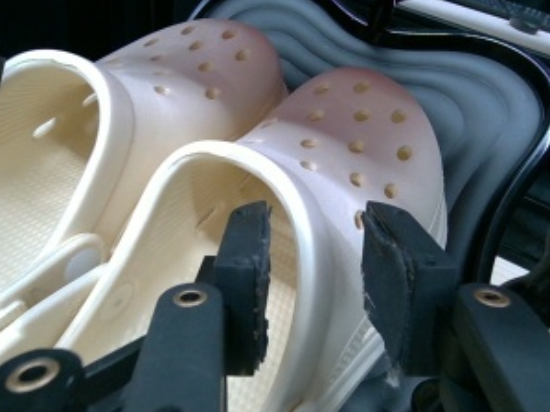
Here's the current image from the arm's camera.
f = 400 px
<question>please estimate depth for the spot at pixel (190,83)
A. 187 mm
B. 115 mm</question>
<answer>A</answer>
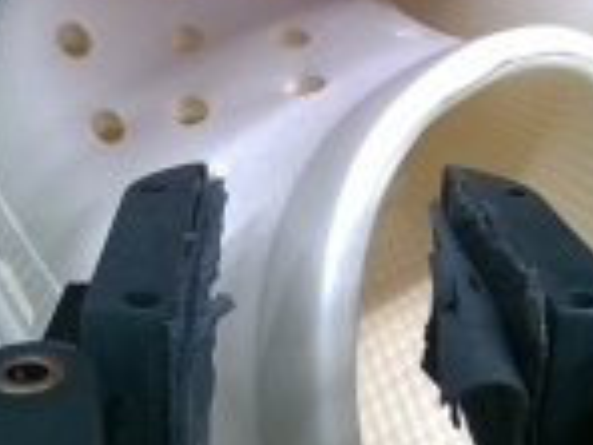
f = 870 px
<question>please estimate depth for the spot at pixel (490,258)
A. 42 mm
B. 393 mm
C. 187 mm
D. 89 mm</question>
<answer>D</answer>
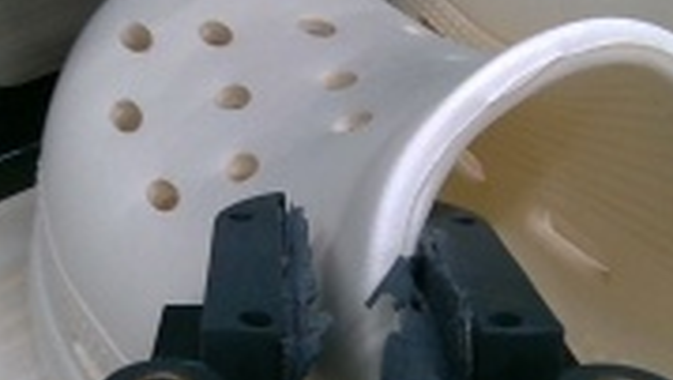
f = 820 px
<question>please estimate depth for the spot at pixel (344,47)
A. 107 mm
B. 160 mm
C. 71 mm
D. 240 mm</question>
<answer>B</answer>
